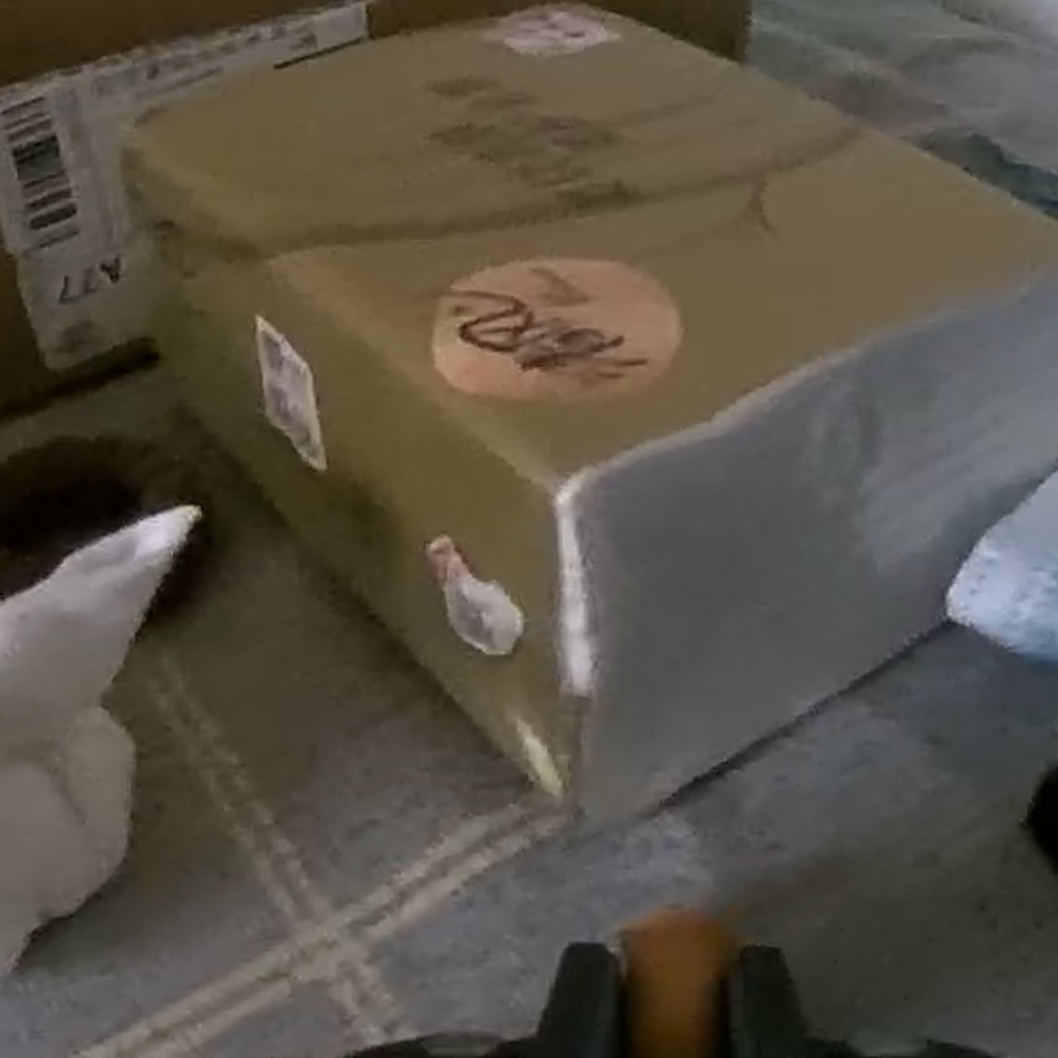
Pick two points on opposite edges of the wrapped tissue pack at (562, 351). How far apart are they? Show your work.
Physical size ≈ 10.3 cm
Edges: (335, 571), (819, 104)
Apparent size = √((819 − 335)² + (571 − 104)²) = 673 px
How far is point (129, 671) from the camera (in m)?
0.208
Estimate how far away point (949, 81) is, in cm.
35.2
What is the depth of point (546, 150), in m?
0.198
